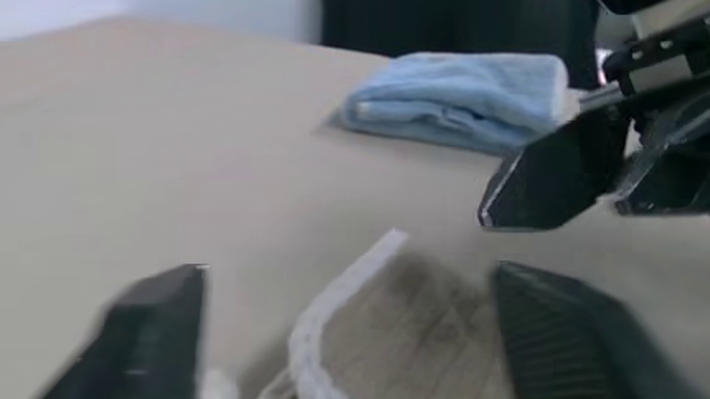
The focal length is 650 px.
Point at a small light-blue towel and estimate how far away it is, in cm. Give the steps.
Location: (481, 103)
Edges: (346, 101), (565, 105)
Size in pixels = √((565 − 346)² + (105 − 101)²) = 219 px
Physical size ≈ 16.0 cm
Distance = focal length × physical size / size in pixels = 650 × 16.0 / 219 = 47.5 cm
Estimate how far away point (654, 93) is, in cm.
21.0
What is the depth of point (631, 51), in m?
0.22
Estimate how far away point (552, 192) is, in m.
0.21
